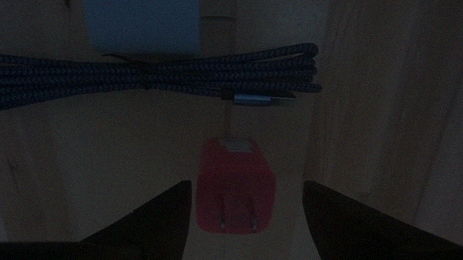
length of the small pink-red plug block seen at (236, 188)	2 inches
